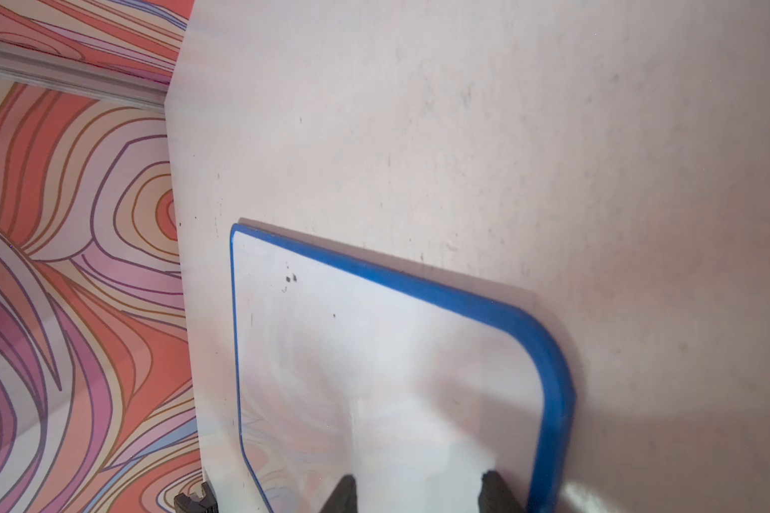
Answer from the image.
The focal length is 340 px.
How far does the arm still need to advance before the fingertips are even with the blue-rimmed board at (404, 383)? 39 millimetres.
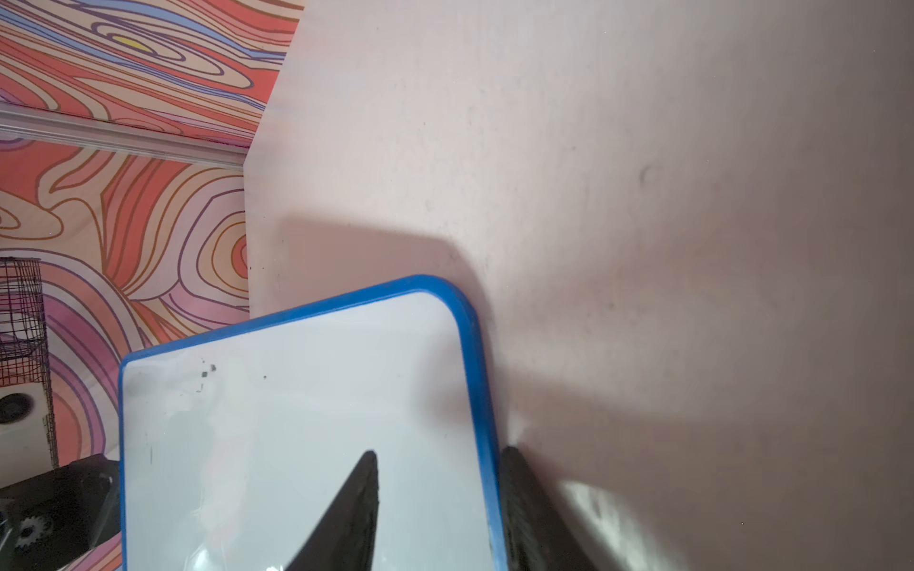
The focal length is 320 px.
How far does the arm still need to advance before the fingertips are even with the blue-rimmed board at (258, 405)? 86 millimetres.
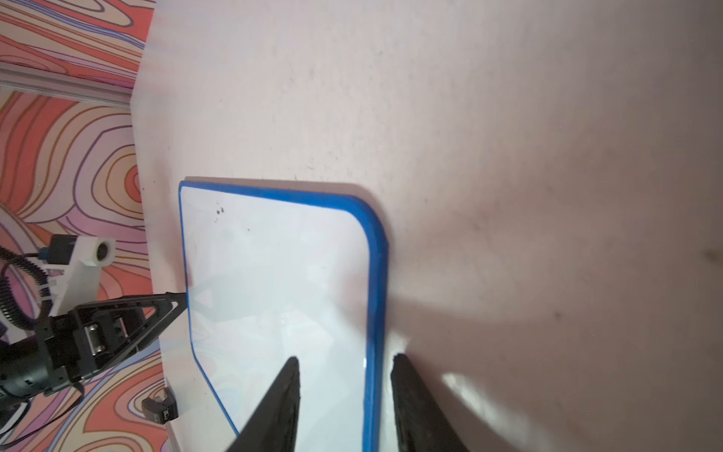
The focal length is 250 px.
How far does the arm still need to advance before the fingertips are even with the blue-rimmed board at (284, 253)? 63 millimetres.
